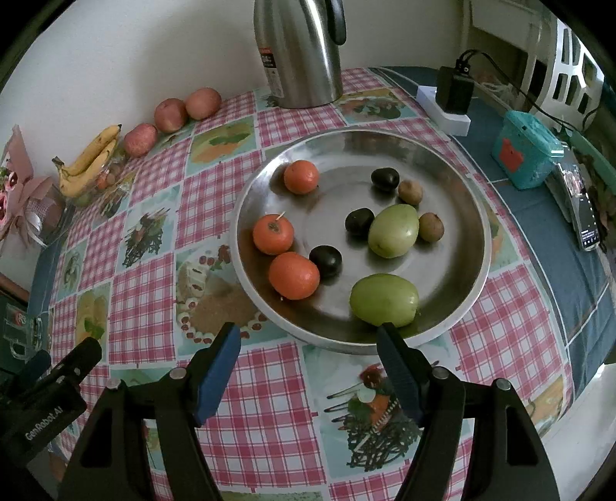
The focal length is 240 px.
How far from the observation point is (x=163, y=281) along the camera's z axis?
227mm

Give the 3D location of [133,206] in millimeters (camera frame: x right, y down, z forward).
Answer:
(-283, -95, 299)

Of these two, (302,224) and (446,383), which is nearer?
(446,383)

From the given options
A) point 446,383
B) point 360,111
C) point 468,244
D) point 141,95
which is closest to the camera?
point 446,383

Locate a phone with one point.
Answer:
[587, 220]

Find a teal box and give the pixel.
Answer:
(528, 150)

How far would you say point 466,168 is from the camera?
0.224 m

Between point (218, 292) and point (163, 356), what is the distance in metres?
0.091

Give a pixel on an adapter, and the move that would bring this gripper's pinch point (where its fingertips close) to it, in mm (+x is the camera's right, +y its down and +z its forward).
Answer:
[451,100], offset (191, -255, 85)

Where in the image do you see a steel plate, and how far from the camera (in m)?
(443, 270), 0.179 m

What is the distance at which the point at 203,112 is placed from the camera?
35.3 cm

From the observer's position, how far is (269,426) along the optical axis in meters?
0.151

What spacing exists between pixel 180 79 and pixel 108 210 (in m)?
0.303

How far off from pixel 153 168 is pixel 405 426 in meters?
0.488

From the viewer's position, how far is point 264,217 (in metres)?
0.201

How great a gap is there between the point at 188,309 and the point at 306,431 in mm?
155

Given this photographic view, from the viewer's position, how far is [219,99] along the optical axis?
356 mm

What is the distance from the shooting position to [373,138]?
229 mm

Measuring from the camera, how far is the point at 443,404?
5.3cm

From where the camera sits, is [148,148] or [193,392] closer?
[193,392]

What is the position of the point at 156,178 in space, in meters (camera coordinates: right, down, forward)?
(-0.247, -0.141, 0.311)
